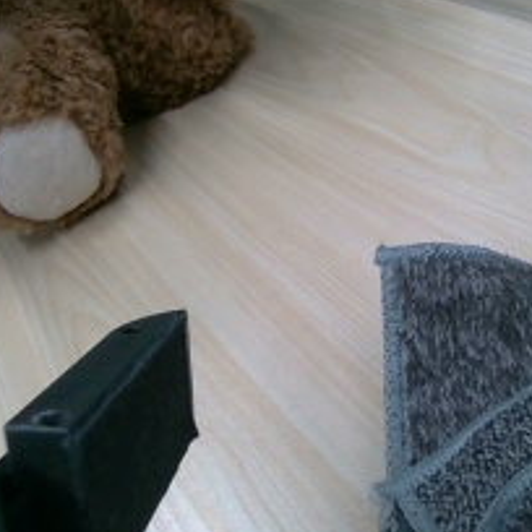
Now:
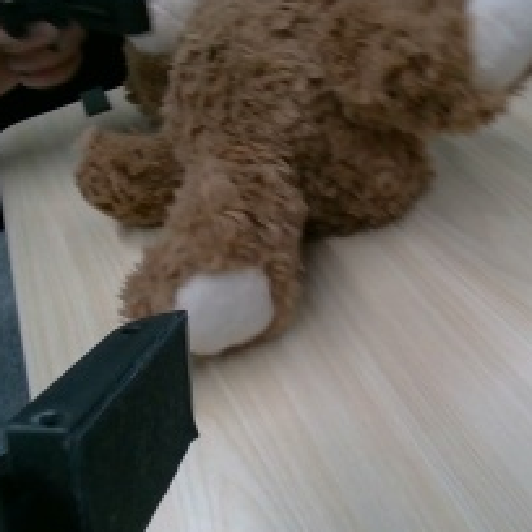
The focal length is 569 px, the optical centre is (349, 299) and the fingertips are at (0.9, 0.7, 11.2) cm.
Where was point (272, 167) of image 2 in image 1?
[65, 30]
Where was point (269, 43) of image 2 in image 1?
out of view
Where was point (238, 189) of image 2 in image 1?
[27, 46]
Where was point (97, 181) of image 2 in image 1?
out of view
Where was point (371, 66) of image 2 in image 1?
out of view
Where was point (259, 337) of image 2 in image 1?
[96, 196]
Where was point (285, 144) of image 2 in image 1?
[77, 11]
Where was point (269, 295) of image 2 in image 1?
[87, 147]
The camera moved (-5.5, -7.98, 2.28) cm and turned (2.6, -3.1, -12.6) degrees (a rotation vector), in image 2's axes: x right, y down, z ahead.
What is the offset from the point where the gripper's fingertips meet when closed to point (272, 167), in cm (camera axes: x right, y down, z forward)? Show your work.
Match in image 1: (65, 30)
Lens distortion: small
Corrected for the turn = (65, 30) rotated by (-2.6, 3.1, 12.6) degrees = (167, 17)
Disparity in y = 17 − 167 = -150 px
Pixels from centre = 17 − 299 = -282 px
Depth = (focal length × move down − pixels from centre × move ahead) ÷ disparity = (569 × (-7.98) − (-282) × 2.28) ÷ (-150) = (-4540.62 − (-642.96)) ÷ (-150) = -3897.66 ÷ (-150) = 26.0 cm
Right of the camera = (x − centre x) × depth ÷ focal length = (272 − 349) × 26.0 ÷ 569 = -3.5 cm
Down from the camera = (y − centre y) × depth ÷ focal length = (167 − 299) × 26.0 ÷ 569 = -6.0 cm
From the fingertips = (right, down, depth) − fingertips = (-3.5, -6.0, 26.0) − (0.9, 0.7, 11.2) = (-4.4, -6.7, 14.8) cm
Between the fingers? no
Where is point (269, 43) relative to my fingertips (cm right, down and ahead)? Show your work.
Match in image 1: out of view, so can't triangulate
Depth by eye ≈ 25.8 cm
Right of the camera = (x − centre x) × depth ÷ focal length = (269 − 349) × 25.8 ÷ 569 = -3.6 cm
Down from the camera = (y − centre y) × depth ÷ focal length = (43 − 299) × 25.8 ÷ 569 = -11.6 cm
From the fingertips = (right, down, depth) − fingertips = (-3.6, -11.6, 25.8) − (0.9, 0.7, 11.2) = (-4.5, -12.3, 14.6) cm
Between the fingers? no
